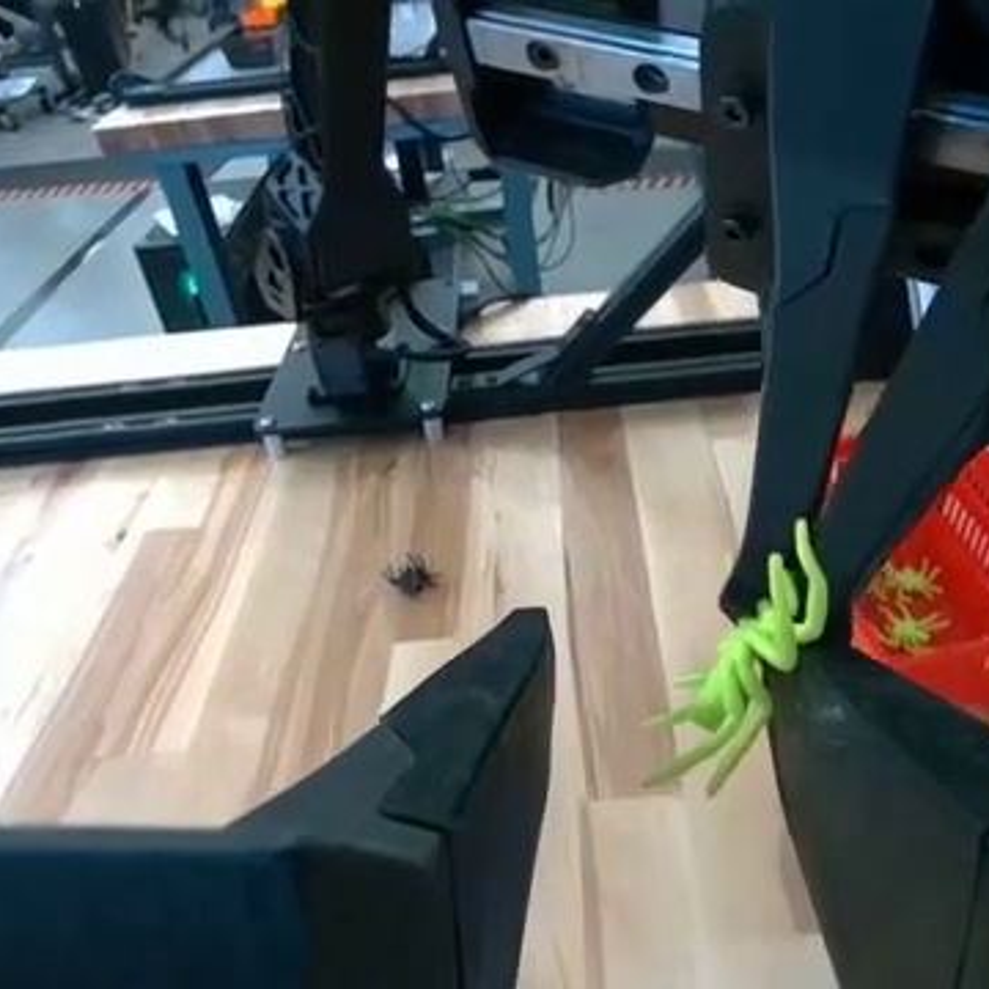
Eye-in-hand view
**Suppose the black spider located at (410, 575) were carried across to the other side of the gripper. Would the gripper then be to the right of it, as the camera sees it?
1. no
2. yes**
1.

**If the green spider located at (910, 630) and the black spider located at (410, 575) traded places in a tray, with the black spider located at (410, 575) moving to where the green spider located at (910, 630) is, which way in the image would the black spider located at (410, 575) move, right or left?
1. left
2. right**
2.

